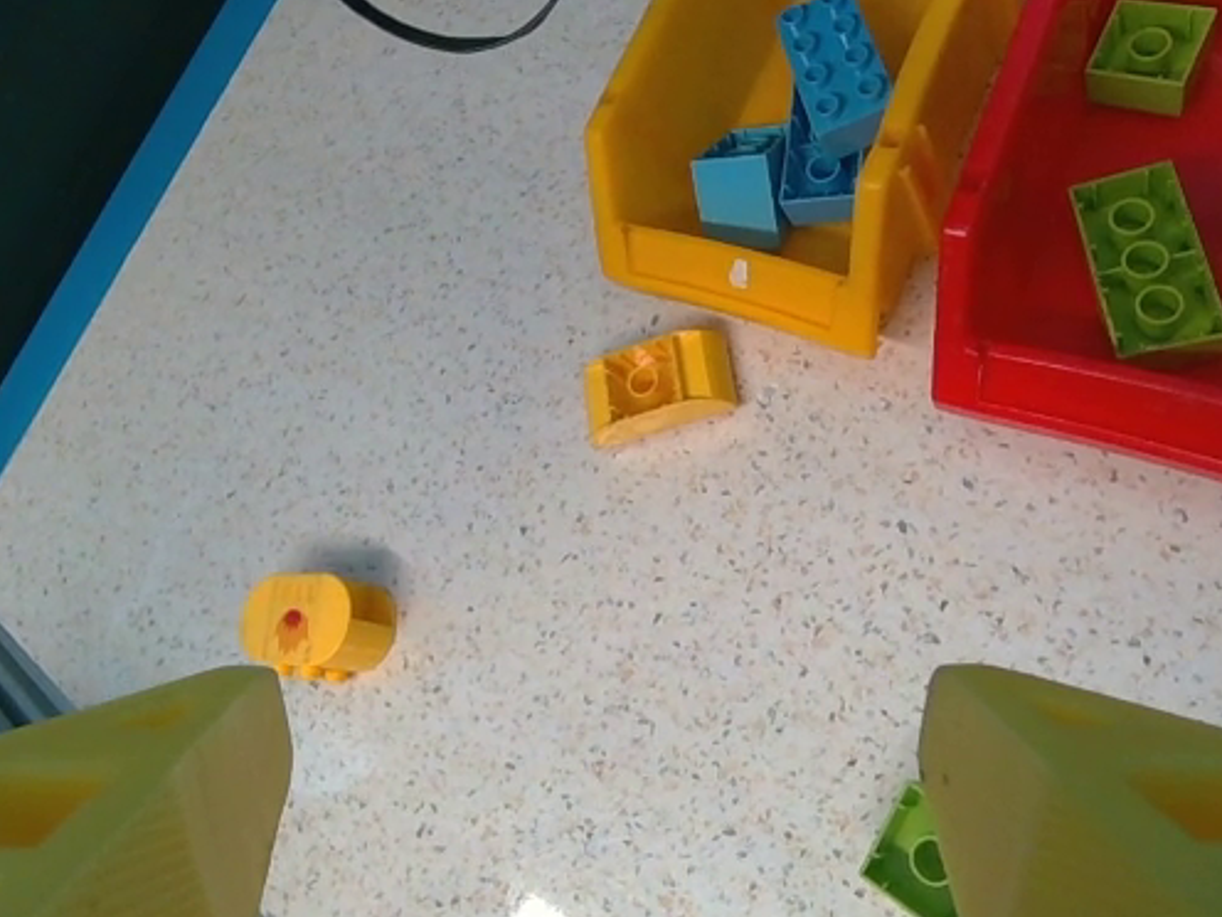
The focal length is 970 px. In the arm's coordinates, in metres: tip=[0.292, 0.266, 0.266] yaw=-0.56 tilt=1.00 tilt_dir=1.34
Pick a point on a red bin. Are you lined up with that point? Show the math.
Red bin: at (1176, 422)
Spot straight below the gripper: (981, 791)
Gap right in the image: about 0.075 m
Gap up in the image: about 0.092 m
Image right, in the arm's axes = (cos(yaw), sin(yaw)) = (cos(-0.56), sin(-0.56)) = (0.847, -0.531)
Image up, in the arm's axes = (-sin(yaw), cos(yaw)) = (0.531, 0.847)
Move = gap right * image right + gap up * image up = 0.075 * (0.847, -0.531) + 0.092 * (0.531, 0.847) = (0.112, 0.038) m
Target = tip + move = (0.292, 0.266) + (0.112, 0.038) = (0.404, 0.304) m
Length of the move = sqrt(0.112^2 + 0.038^2) = 0.118 m
Lined up (within 0.02 m)? 0.118 >= 0.02, so no
